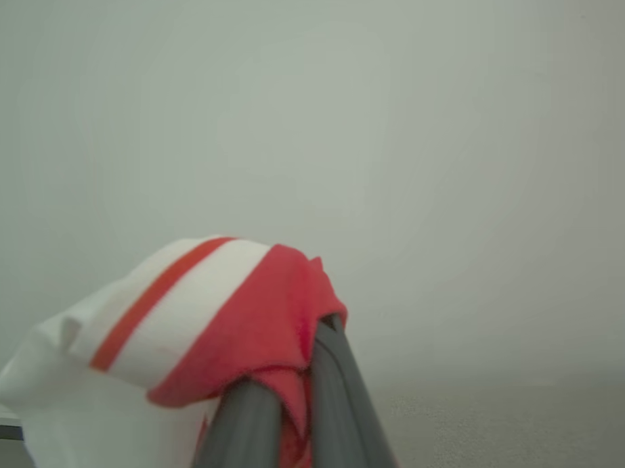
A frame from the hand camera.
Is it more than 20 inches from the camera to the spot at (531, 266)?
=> Yes.
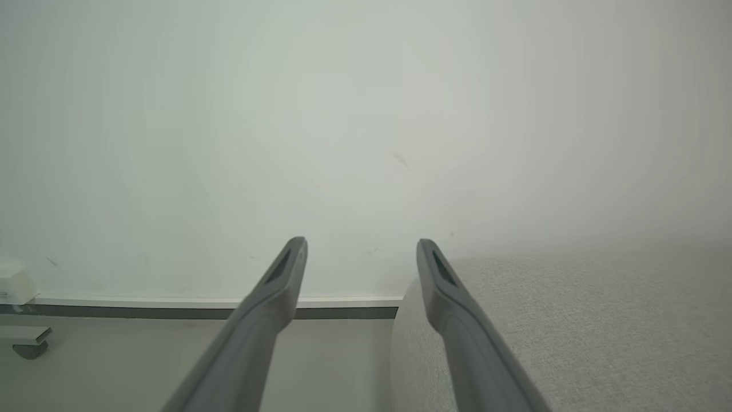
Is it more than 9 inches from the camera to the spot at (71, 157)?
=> Yes.
